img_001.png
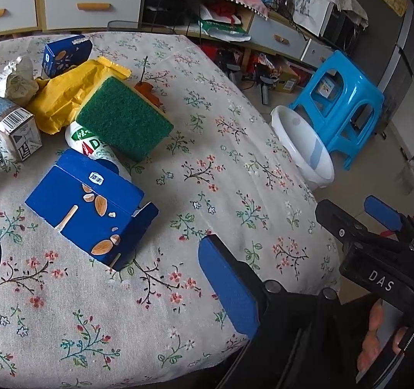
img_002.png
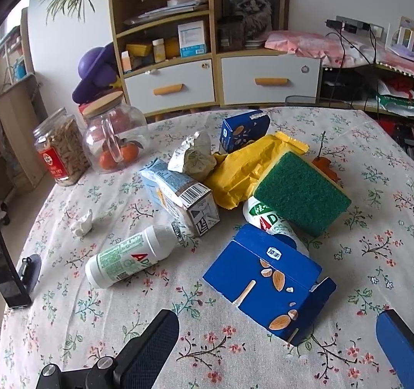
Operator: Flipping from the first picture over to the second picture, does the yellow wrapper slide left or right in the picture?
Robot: right
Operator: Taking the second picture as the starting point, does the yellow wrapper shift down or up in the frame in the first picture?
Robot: up
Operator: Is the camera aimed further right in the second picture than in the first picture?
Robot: no
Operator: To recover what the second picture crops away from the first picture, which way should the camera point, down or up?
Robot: down
